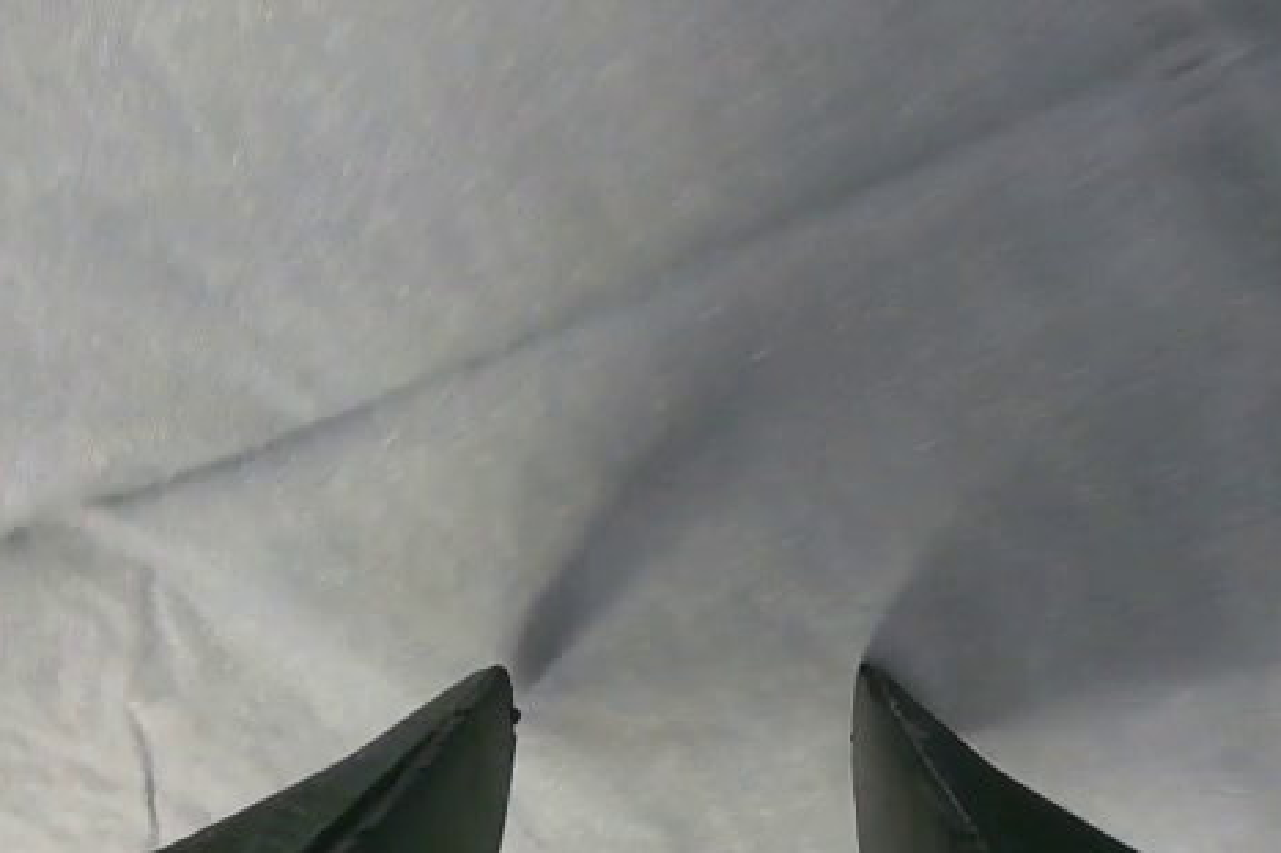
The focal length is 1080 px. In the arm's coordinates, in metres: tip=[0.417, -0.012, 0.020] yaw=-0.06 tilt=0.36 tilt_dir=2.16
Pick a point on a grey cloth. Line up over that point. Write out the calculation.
Grey cloth: pixel (659, 311)
Where the gripper would land: (690, 668)
Gap right in the picture ≈ -0.002 m
Gap up in the picture ≈ 0.053 m
Picture right, in the arm's axes = (cos(yaw), sin(yaw)) = (cos(-0.06), sin(-0.06)) = (0.998, -0.060)
Picture up, in the arm's axes = (-sin(yaw), cos(yaw)) = (0.060, 0.998)
Move = gap right * picture right + gap up * picture up = -0.002 * (0.998, -0.060) + 0.053 * (0.060, 0.998) = (0.001, 0.053) m
Goal = tip + move = (0.417, -0.012) + (0.001, 0.053) = (0.418, 0.041) m
Distance to move = sqrt(0.001^2 + 0.053^2) = 0.053 m
Already lined up (within 0.02 m)? 0.053 >= 0.02, so no
